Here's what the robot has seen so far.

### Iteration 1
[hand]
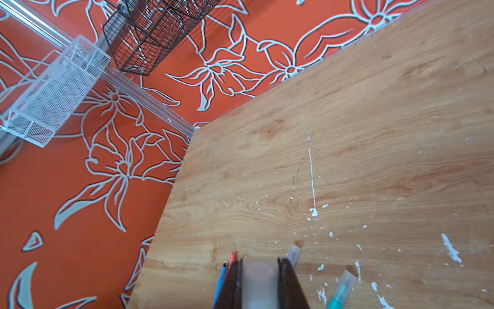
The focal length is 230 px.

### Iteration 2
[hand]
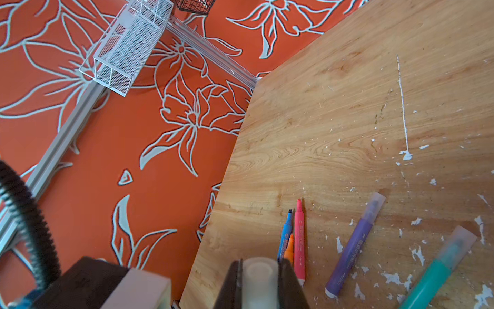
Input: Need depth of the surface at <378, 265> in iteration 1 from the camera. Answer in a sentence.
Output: The distance between the lens and the surface at <378, 265> in iteration 1 is 11.1 in.
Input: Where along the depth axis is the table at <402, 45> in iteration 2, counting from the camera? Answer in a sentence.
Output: In camera coordinates, the table at <402, 45> in iteration 2 has a depth of 13.7 in.
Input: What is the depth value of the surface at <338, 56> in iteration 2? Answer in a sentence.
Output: The distance from the camera to the surface at <338, 56> in iteration 2 is 19.3 in.
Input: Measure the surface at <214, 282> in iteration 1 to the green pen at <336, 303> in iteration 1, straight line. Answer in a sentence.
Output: The green pen at <336, 303> in iteration 1 lies at a distance from the surface at <214, 282> in iteration 1 of about 10.1 in.
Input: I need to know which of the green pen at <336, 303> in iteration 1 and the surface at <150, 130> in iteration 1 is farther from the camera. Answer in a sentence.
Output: Ranking the green pen at <336, 303> in iteration 1 and the surface at <150, 130> in iteration 1 by depth, the farther comes out as the surface at <150, 130> in iteration 1.
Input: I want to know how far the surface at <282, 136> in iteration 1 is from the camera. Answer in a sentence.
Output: The z-distance from the camera to the surface at <282, 136> in iteration 1 is 20.7 in.
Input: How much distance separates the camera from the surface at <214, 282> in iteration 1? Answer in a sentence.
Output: The depth of the surface at <214, 282> in iteration 1 is 18.5 in.
